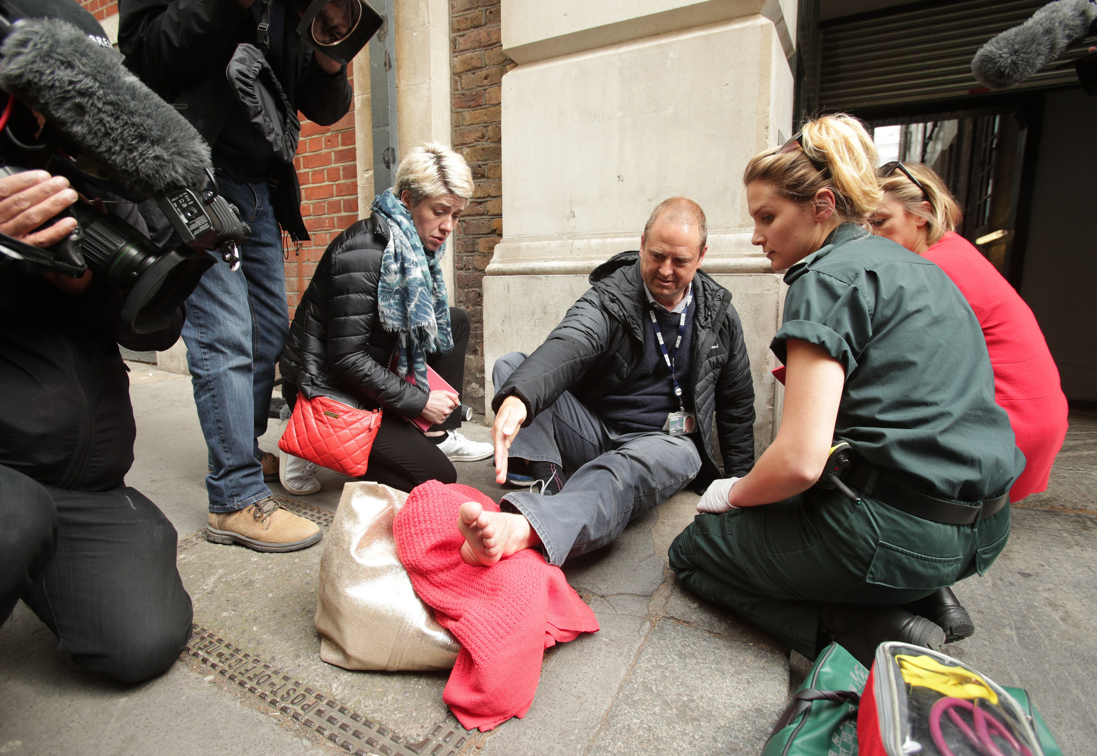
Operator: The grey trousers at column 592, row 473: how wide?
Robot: 0.38m
